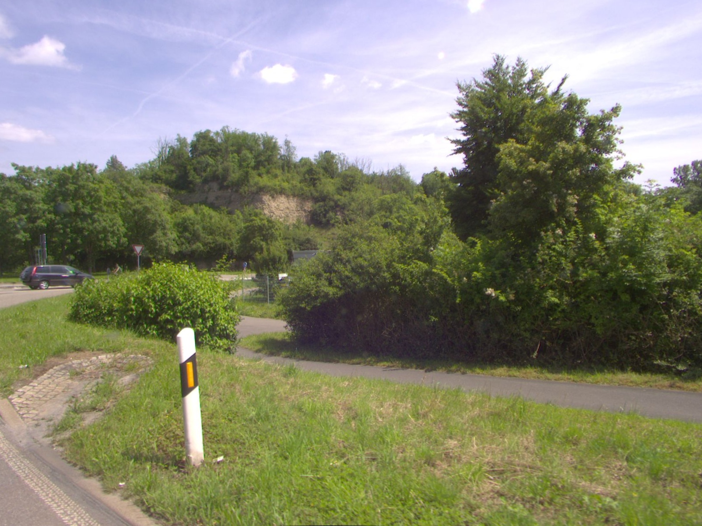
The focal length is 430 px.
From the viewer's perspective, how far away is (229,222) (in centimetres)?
7424

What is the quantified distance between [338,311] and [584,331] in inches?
291

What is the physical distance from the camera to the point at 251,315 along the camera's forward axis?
1097 inches

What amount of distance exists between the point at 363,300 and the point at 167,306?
7.12 m

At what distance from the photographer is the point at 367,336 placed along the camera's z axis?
14630mm

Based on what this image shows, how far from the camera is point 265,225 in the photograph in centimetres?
6619

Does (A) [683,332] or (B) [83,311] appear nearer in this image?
(A) [683,332]

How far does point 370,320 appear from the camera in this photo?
14956 millimetres

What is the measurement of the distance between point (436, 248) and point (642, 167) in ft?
17.9

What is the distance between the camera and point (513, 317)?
1170 centimetres

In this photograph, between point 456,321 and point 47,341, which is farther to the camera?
point 456,321

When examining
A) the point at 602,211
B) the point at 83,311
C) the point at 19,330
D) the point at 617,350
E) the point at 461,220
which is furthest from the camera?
the point at 461,220

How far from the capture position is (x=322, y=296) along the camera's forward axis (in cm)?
1524

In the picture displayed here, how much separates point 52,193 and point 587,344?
5619cm

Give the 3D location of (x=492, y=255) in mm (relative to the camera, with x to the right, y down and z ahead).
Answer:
(4287, -208, 13287)

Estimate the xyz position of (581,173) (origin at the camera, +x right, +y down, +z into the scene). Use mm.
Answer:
(5848, -2191, 11331)

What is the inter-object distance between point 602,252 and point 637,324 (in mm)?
1767

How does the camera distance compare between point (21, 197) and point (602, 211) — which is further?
point (21, 197)

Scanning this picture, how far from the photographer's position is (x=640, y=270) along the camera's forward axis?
390 inches

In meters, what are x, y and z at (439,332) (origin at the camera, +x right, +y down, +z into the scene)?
(2.54, 1.92, 12.51)

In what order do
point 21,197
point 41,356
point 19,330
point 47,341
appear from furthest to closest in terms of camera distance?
point 21,197
point 19,330
point 47,341
point 41,356

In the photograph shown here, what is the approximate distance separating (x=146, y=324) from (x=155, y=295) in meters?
0.63

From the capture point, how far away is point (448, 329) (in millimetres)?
12478
